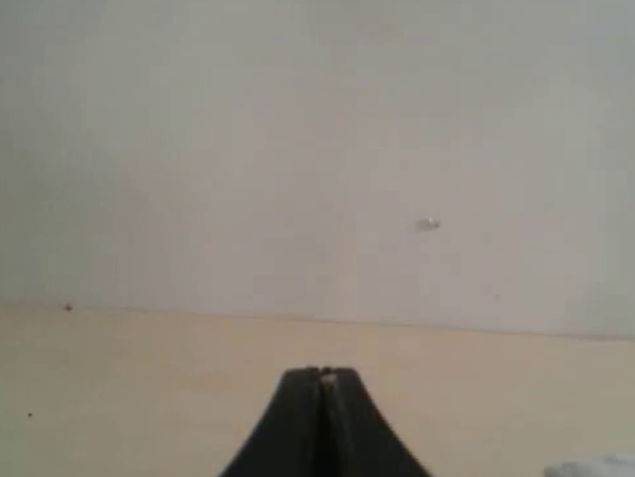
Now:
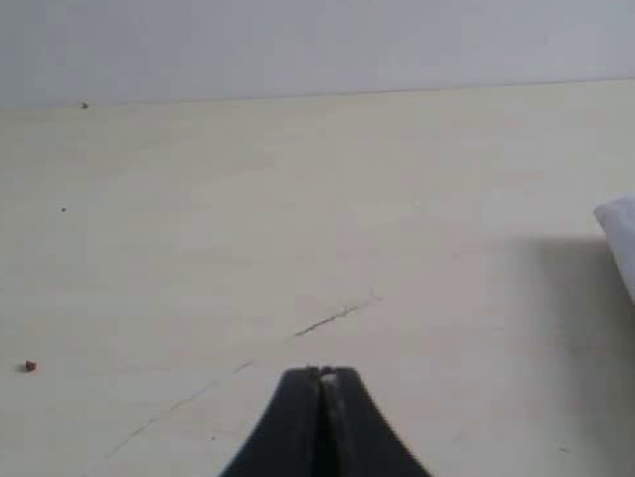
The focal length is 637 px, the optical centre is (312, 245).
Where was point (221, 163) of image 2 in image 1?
[192, 378]
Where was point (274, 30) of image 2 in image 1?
[258, 259]
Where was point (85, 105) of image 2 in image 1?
[68, 307]
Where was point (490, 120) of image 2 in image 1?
[448, 361]
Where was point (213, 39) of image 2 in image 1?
[201, 261]
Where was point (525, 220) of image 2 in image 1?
[479, 470]
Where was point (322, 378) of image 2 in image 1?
on the gripper
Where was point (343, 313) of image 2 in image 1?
out of view
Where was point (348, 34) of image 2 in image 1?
[324, 269]
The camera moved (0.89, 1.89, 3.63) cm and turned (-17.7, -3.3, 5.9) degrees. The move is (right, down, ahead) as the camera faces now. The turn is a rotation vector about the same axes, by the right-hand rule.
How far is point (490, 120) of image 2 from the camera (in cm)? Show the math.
Match in image 1: (448, 361)
Lens distortion: small
With the camera's turn undone = (448, 361) rotated by (17.7, 3.3, -5.9) degrees = (487, 146)
Disparity in y = 146 - 120 = 26 px
Pixels from centre = 146 - 245 = -99 px
Depth = (focal length × move down - pixels from centre × move ahead) / disparity = (637 × 1.89 - (-99) × 3.63) / 26 = (1203.93 - (-359.37)) / 26 = 1563.3 / 26 = 60.1 cm
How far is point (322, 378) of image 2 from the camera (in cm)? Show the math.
Match in image 1: it moves with the camera, so can't triangulate
Depth by eye ≈ 11.0 cm
